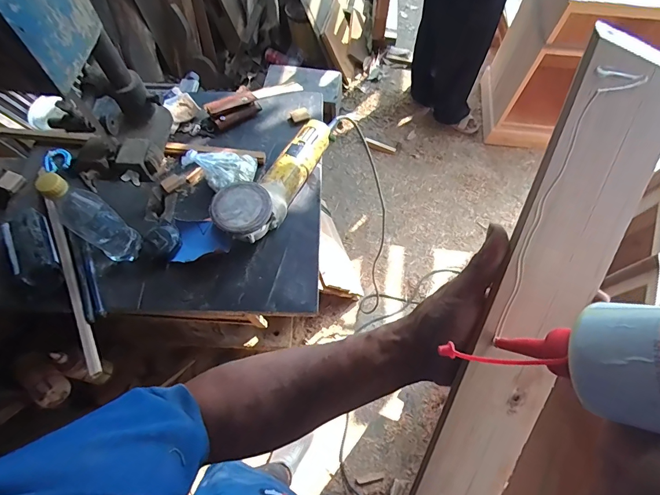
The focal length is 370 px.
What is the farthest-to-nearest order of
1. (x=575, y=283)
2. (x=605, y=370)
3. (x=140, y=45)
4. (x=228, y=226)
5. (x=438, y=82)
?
(x=140, y=45) > (x=438, y=82) > (x=228, y=226) > (x=575, y=283) > (x=605, y=370)

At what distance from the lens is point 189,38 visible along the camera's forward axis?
6.373 feet

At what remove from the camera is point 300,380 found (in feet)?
1.041

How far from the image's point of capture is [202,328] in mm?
1351

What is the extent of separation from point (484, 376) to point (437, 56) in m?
1.736

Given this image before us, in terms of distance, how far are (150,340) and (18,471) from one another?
4.852ft

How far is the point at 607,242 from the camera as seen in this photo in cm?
27.8

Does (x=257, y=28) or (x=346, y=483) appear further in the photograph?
(x=257, y=28)

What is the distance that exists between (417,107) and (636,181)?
1.863m

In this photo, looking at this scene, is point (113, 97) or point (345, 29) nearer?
point (113, 97)

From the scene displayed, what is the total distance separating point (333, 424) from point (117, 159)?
114.8 cm

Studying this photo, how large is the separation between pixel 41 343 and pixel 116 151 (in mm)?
931

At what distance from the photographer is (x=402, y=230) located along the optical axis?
1671 millimetres

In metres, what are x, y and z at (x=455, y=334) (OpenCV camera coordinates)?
(0.094, 0.065, 0.280)

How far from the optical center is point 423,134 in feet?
6.301

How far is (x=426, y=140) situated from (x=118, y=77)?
5.252 feet

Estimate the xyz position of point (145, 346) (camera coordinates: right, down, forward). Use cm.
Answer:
(-77.3, 41.3, 156.3)

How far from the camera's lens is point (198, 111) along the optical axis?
779 mm

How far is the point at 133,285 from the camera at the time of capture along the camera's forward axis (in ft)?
2.124

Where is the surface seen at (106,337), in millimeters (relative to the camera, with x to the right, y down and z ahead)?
(-877, 353, 1465)

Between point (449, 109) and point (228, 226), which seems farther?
point (449, 109)

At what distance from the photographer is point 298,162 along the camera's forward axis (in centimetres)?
65.9

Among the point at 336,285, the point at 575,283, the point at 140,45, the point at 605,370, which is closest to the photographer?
the point at 605,370
